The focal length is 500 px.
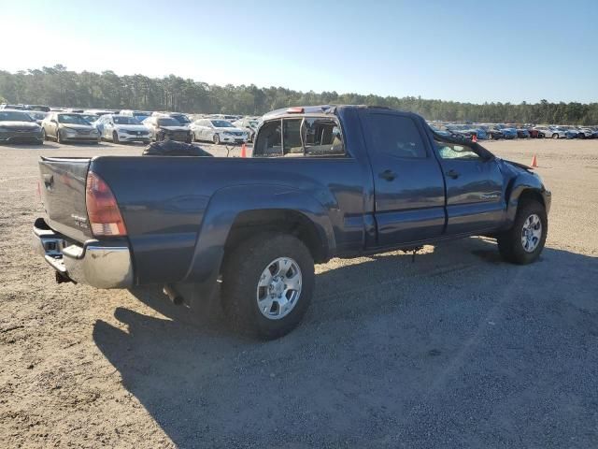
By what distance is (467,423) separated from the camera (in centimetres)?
298

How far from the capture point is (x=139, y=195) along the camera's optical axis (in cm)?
324

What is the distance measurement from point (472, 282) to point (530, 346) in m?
1.64

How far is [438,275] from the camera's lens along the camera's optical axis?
5.88m

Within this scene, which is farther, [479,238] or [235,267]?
[479,238]

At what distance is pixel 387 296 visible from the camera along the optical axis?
202 inches

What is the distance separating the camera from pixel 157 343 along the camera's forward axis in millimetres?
3906

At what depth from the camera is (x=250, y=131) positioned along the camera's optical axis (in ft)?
108

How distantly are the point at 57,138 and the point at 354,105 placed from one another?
80.2ft

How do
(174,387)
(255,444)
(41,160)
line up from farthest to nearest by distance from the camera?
(41,160) > (174,387) > (255,444)

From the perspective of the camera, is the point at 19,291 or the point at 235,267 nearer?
the point at 235,267

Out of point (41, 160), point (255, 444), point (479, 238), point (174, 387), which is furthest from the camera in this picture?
point (479, 238)

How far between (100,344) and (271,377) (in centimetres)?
140

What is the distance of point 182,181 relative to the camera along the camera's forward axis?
3389mm

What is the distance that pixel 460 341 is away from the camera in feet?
13.5

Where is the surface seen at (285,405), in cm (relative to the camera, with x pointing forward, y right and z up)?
(312, -8, -113)

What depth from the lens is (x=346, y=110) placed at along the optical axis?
4742 mm

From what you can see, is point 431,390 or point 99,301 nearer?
point 431,390

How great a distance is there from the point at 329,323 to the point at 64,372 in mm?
2131

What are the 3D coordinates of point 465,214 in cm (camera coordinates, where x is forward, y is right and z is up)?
(551, 184, 11)

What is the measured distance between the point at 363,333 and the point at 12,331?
9.26 ft

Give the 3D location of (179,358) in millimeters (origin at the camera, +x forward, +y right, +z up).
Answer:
(3672, -876, -986)

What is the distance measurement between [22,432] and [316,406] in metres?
1.66
